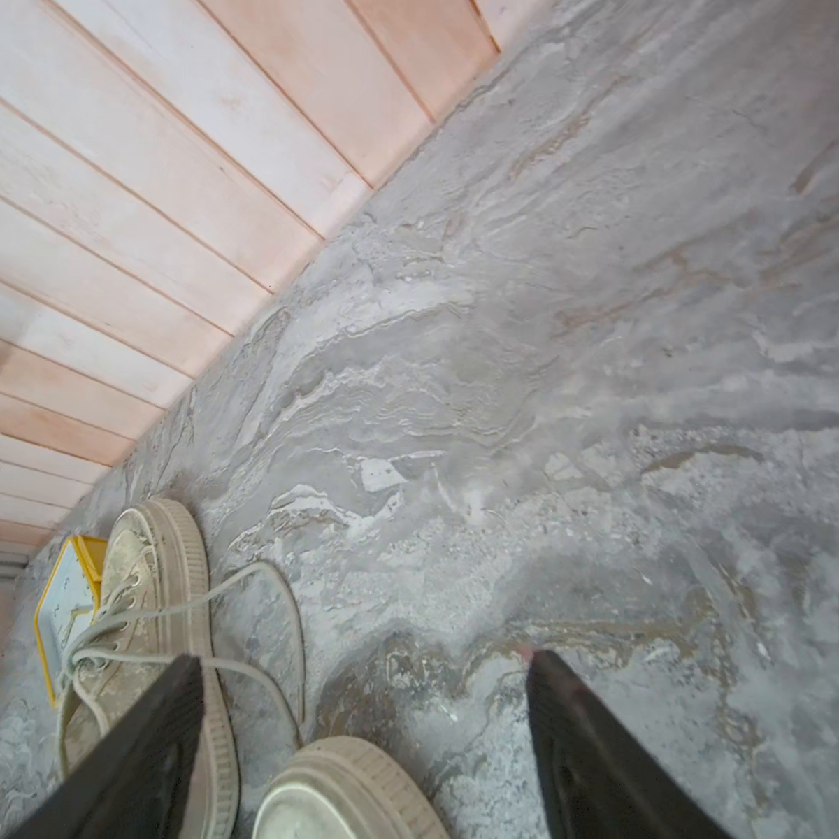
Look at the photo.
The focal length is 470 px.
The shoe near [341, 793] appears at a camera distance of nineteen centimetres.
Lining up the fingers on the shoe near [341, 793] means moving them one centimetre to the left and thirteen centimetres down.
